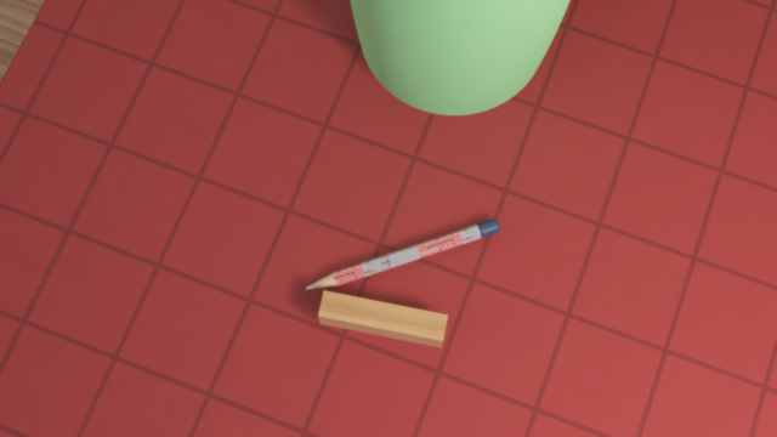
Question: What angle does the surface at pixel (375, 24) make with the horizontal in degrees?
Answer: 88°

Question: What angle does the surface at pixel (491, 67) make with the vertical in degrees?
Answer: 2°

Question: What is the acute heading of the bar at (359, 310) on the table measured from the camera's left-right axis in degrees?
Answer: 11°

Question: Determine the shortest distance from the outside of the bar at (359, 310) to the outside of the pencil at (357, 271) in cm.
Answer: 0.5 centimeters

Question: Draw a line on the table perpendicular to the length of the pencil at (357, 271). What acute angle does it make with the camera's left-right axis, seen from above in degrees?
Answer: 72°

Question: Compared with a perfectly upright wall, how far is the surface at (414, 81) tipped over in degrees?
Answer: 4°

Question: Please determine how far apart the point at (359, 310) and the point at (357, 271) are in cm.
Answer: 2.7 centimeters

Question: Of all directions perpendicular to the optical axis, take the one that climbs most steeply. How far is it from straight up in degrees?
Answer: 73°

